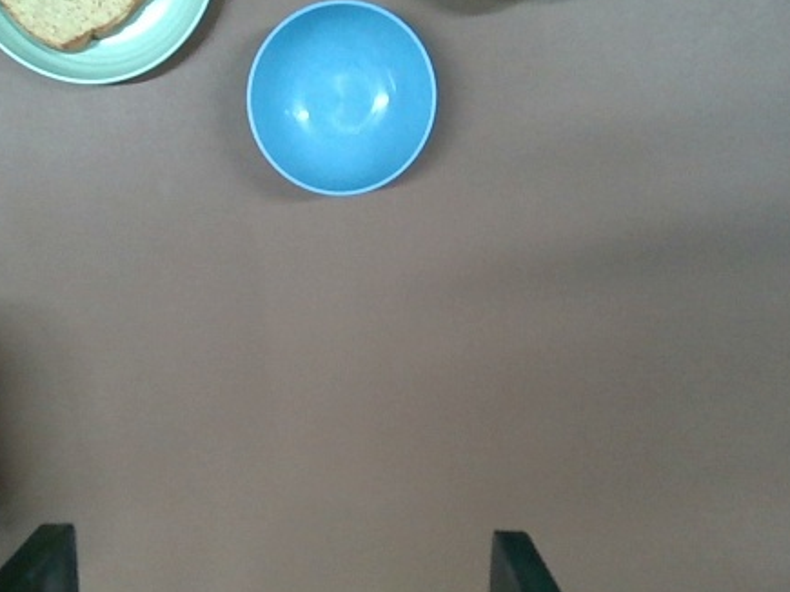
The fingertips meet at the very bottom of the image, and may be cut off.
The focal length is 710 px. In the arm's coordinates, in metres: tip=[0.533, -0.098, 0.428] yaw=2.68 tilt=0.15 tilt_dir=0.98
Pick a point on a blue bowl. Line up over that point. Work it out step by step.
Blue bowl: at (342, 95)
Where the gripper would land: (326, 254)
Error right in the image ~ 0.015 m
Error up in the image ~ 0.127 m
Image right, in the arm's axes = (cos(yaw), sin(yaw)) = (cos(2.68), sin(2.68)) = (-0.895, 0.445)
Image up, in the arm's axes = (-sin(yaw), cos(yaw)) = (-0.445, -0.895)
Move = error right * image right + error up * image up = 0.015 * (-0.895, 0.445) + 0.127 * (-0.445, -0.895) = (-0.070, -0.107) m
Goal = tip + move = (0.533, -0.098) + (-0.070, -0.107) = (0.463, -0.205) m
Length of the move = sqrt((-0.070)**2 + (-0.107)**2) = 0.128 m
Lined up already (within 0.02 m)? 0.128 >= 0.02, so no
